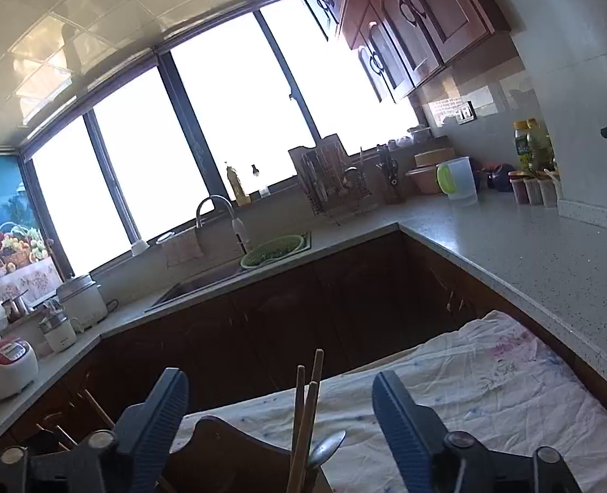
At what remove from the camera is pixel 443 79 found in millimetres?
1078

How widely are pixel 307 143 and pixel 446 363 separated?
164.6 cm

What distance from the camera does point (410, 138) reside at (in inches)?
66.53

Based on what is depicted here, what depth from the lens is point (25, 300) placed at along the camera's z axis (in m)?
1.426

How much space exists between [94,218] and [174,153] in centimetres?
74.1

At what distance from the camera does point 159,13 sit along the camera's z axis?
1412mm

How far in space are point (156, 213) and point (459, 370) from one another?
1.993 m

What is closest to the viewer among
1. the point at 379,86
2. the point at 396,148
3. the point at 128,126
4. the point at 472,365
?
the point at 472,365

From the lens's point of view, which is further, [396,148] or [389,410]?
[396,148]

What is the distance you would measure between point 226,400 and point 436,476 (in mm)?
1515

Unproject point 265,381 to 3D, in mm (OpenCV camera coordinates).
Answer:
(-161, 588, 1354)

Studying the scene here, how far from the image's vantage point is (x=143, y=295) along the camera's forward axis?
1862mm

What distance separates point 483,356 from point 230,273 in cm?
134.1

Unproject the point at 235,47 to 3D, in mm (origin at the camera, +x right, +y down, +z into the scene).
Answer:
(-390, -1260, 1772)

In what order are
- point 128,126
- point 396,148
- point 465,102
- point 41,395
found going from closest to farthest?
1. point 41,395
2. point 465,102
3. point 396,148
4. point 128,126

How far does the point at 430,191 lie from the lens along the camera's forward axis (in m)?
1.483

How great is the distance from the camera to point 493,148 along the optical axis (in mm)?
1198

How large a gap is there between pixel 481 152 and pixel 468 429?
1.358m

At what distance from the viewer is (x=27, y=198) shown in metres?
1.801

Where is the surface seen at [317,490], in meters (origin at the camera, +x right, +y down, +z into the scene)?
(0.012, 0.159, 0.175)

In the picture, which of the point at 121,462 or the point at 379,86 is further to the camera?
the point at 379,86

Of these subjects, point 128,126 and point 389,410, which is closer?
point 389,410

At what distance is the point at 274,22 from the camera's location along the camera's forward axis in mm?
1735
